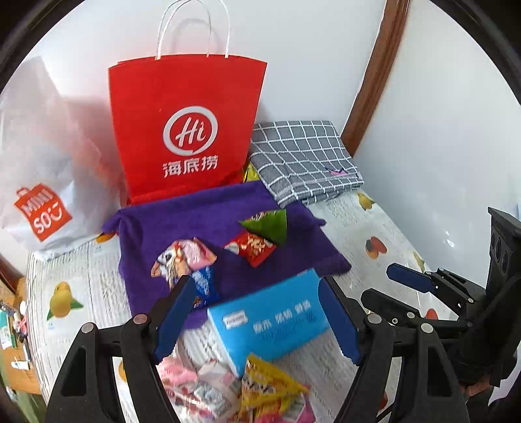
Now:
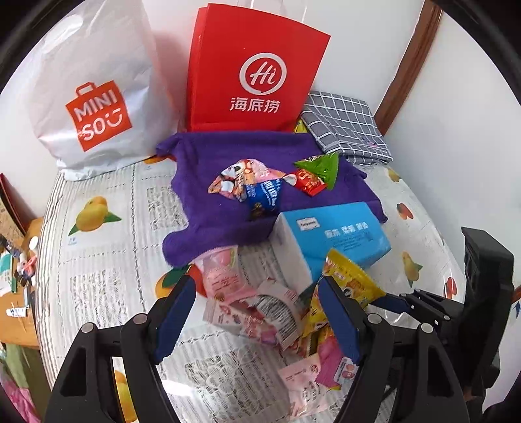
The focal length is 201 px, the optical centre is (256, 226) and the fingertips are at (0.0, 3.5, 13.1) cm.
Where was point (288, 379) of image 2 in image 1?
out of view
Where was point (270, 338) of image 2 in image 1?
[208, 415]
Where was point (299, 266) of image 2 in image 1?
[228, 360]
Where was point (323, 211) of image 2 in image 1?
[256, 299]
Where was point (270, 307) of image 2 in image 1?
[205, 393]
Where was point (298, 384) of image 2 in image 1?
out of view
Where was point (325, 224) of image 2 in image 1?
[255, 316]
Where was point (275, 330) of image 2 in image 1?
[211, 410]
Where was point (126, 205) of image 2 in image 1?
[85, 292]
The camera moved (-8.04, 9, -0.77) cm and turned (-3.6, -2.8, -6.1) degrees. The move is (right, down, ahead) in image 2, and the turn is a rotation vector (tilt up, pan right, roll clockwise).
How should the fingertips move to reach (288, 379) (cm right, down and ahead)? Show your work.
Same point in image 1: out of view, so can't triangulate
Depth: about 15.1 cm
Right of the camera: about 3.2 cm
Down from the camera: about 14.9 cm
From the fingertips = (right, down, depth) - fingertips = (3.2, 14.9, 15.1) - (0.0, 3.5, 13.1) = (3.2, 11.4, 2.0) cm
Would the fingertips close on that exact spot? no
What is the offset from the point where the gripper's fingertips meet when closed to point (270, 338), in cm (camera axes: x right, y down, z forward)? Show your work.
Same point in image 1: (208, 415)
Lens distortion: too large to triangulate
Depth: about 16.5 cm
Right of the camera: about 1.3 cm
Down from the camera: about 10.4 cm
From the fingertips = (right, down, depth) - fingertips = (1.3, 10.4, 16.5) - (0.0, 3.5, 13.1) = (1.3, 6.9, 3.4) cm
Would the fingertips close on that exact spot? no
